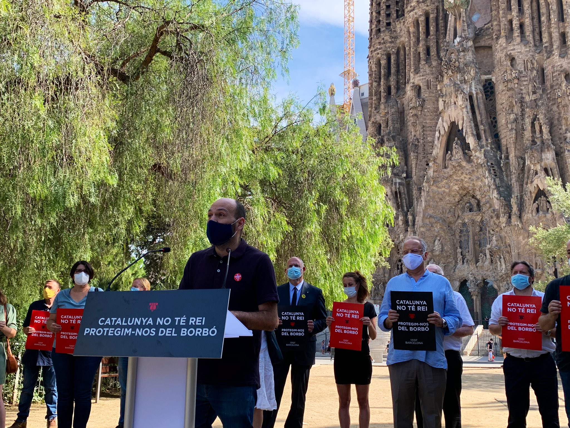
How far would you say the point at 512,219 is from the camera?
3312cm

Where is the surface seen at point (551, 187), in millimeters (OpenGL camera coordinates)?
(12276, 1197, -26469)

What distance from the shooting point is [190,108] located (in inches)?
314

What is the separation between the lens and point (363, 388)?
19.9 ft

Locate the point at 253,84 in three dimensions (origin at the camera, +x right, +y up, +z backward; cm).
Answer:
(-53, 216, -960)

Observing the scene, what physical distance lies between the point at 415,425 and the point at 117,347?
570cm

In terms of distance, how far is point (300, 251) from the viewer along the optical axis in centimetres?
1231

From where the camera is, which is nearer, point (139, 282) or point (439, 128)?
point (139, 282)

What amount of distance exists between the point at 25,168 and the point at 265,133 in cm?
662

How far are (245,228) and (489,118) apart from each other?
31577 millimetres

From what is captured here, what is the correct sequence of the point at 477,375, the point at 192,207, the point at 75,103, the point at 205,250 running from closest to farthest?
the point at 205,250, the point at 75,103, the point at 192,207, the point at 477,375

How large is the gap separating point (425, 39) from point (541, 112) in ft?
38.7

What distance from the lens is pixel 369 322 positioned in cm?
623

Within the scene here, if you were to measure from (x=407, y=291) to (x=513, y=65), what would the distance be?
3504cm

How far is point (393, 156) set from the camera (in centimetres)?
1698

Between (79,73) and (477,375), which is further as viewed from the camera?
(477,375)

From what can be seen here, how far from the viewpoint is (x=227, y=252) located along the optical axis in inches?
140

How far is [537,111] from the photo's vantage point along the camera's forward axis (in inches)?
1330

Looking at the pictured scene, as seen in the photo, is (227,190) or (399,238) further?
(399,238)

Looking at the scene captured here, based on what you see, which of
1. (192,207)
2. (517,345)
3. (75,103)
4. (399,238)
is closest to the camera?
(517,345)

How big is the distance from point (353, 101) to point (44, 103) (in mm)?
57854

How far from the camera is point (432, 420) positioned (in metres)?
4.57

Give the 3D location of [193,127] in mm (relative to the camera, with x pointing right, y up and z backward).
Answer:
(-1270, 1197, -7992)
